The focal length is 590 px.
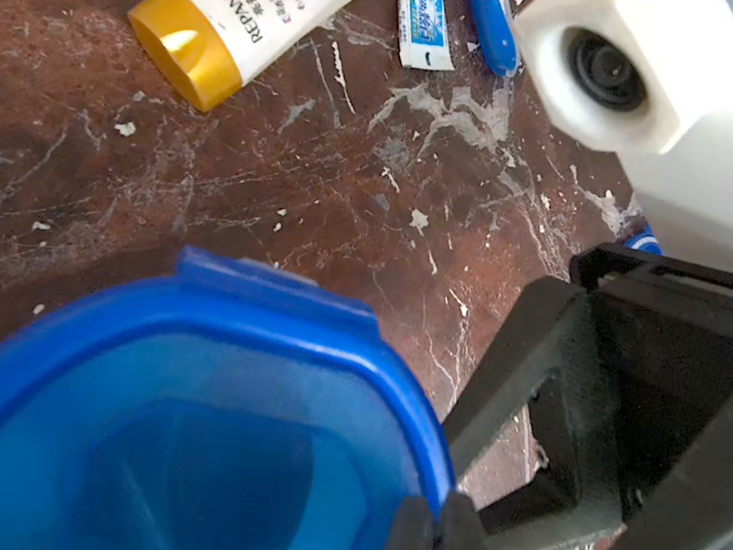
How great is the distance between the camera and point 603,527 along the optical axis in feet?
0.53

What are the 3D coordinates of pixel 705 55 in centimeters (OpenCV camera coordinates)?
(5.5, -3.3, 8.8)

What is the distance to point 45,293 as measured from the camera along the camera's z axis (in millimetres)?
215

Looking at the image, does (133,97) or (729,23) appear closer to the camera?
(729,23)

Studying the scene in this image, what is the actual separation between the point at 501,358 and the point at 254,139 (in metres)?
0.15

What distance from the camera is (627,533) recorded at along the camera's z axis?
0.10 meters

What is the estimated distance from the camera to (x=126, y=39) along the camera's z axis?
0.747 ft

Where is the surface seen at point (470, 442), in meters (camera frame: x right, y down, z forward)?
(0.024, 0.035, 0.137)

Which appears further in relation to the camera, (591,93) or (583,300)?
(583,300)

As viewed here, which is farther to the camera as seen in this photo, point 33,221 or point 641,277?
point 33,221

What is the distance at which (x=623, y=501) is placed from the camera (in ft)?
0.54

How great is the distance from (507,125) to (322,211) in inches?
4.59

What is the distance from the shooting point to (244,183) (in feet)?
0.80

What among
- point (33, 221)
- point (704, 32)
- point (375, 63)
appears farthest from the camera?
point (375, 63)

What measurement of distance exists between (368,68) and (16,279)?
0.16 m

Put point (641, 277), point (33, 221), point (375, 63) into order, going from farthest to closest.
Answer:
point (375, 63) > point (33, 221) > point (641, 277)

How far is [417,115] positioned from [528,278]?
0.10 meters

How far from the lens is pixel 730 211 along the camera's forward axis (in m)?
0.12

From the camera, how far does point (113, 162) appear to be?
225 mm

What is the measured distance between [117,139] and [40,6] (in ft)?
0.17

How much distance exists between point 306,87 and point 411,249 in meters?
0.08

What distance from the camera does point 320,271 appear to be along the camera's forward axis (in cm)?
25.7

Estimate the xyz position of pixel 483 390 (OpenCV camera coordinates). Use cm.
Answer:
(2.8, 2.5, 14.2)
